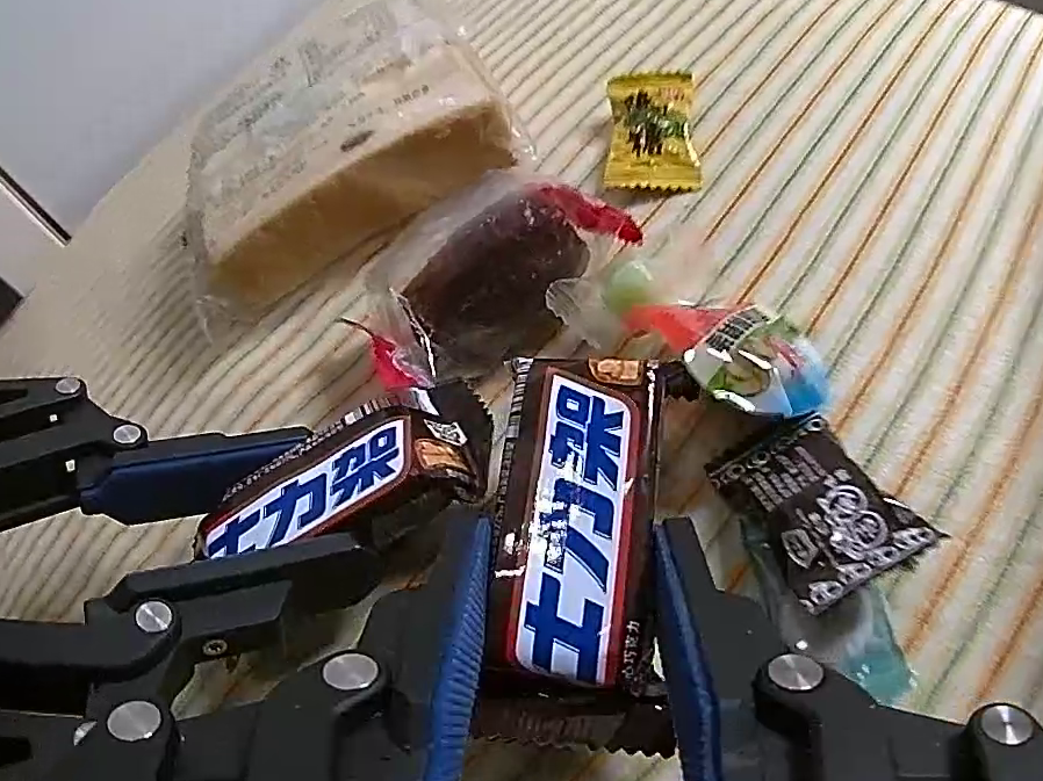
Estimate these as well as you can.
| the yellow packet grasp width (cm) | 2.4 |
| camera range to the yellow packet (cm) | 20.6 |
